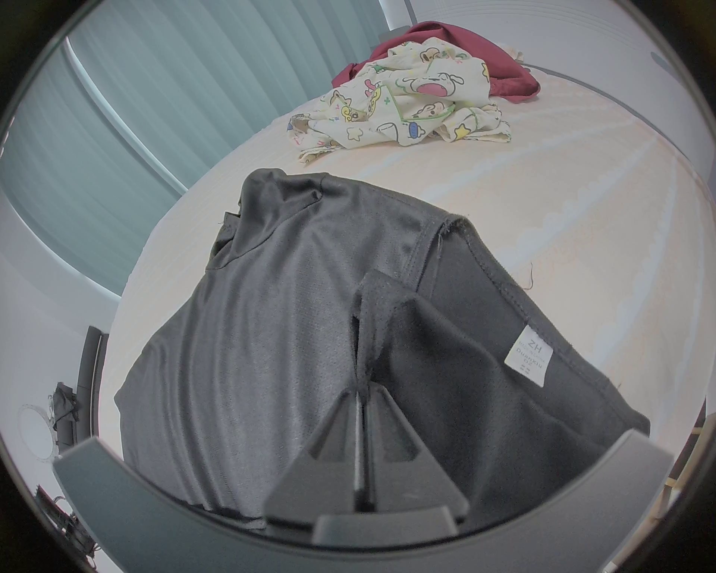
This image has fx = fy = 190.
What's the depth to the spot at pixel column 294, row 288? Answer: about 13.6 cm
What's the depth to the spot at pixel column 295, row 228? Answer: about 16.6 cm
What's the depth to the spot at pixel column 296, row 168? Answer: about 25.5 cm
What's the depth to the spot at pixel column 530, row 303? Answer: about 8.1 cm
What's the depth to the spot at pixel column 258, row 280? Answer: about 15.2 cm
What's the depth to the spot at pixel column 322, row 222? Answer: about 15.9 cm
